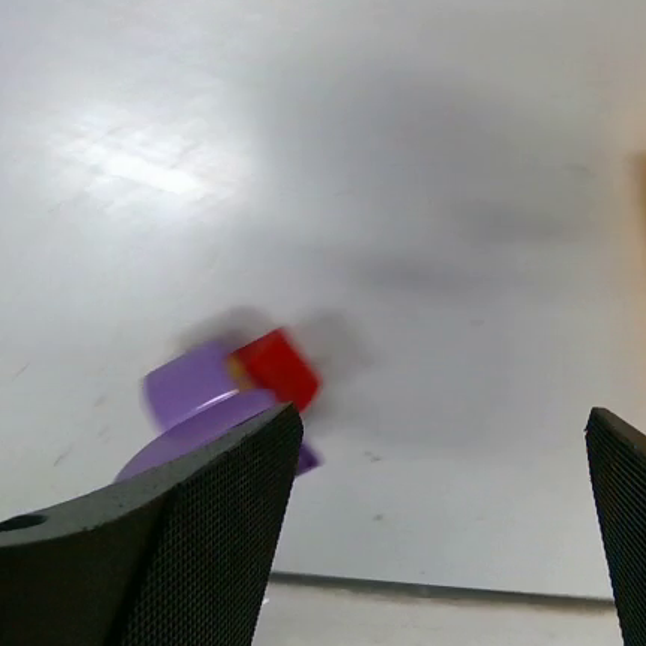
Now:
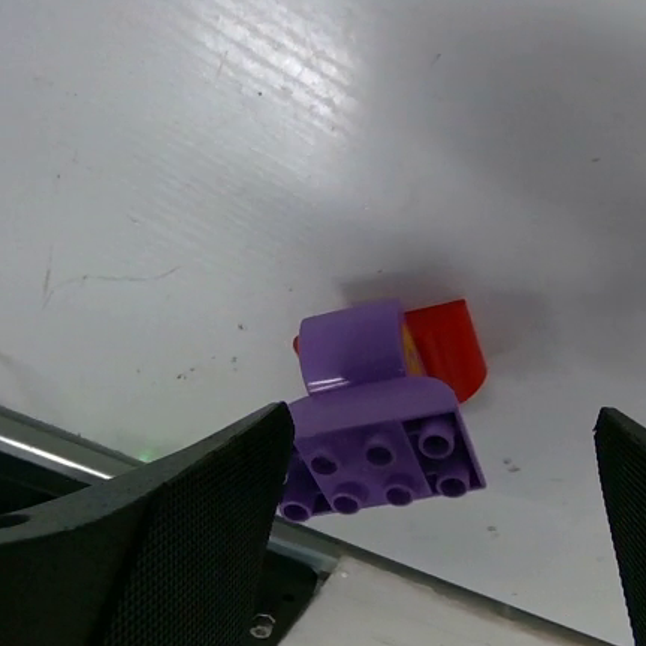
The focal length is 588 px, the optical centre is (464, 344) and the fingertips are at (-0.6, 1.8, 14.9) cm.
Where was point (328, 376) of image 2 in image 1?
[175, 413]
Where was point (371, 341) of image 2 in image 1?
[209, 376]
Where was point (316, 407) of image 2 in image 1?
[170, 440]
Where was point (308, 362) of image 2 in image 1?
[160, 407]
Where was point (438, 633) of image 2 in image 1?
[369, 630]
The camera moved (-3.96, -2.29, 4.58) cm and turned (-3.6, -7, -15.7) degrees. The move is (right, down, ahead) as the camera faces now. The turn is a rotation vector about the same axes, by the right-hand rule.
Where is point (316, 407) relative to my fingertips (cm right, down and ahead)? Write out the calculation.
Match in image 1: (170, 440)
Lens distortion: small
With the camera's turn undone = (170, 440) rotated by (3.6, 7, 15.7) degrees = (246, 330)
Shift in y = 330 - 407 = -77 px
Pixels from centre = 330 - 344 = -14 px
Depth = (focal length * move down - pixels from centre * move ahead) / shift = (588 * (-2.29) - (-14) * 4.58) / (-77) = (-1346.52 - (-64.12)) / (-77) = -1282.4 / (-77) = 16.7 cm
Right of the camera = (x - centre x) * depth / focal length = (316 - 464) * 16.7 / 588 = -4.2 cm
Down from the camera = (y - centre y) * depth / focal length = (407 - 344) * 16.7 / 588 = 1.8 cm
From the fingertips = (right, down, depth) - fingertips = (-4.2, 1.8, 16.7) - (-0.6, 1.8, 14.9) = (-3.6, 0.0, 1.8) cm
If I closed now, would that point be between the fingertips? maybe
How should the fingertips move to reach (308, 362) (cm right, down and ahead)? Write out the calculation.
Match in image 1: (160, 407)
Lens distortion: small
With the camera's turn undone = (160, 407) rotated by (3.6, 7, 15.7) degrees = (245, 297)
Shift in y = 297 - 362 = -65 px
Pixels from centre = 297 - 344 = -47 px
Depth = (focal length * move down - pixels from centre * move ahead) / shift = (588 * (-2.29) - (-47) * 4.58) / (-65) = (-1346.52 - (-215.26)) / (-65) = -1131.26 / (-65) = 17.4 cm
Right of the camera = (x - centre x) * depth / focal length = (308 - 464) * 17.4 / 588 = -4.6 cm
Down from the camera = (y - centre y) * depth / focal length = (362 - 344) * 17.4 / 588 = 0.5 cm
From the fingertips = (right, down, depth) - fingertips = (-4.6, 0.5, 17.4) - (-0.6, 1.8, 14.9) = (-4.0, -1.3, 2.5) cm
If I closed now, would that point be between the fingertips? no
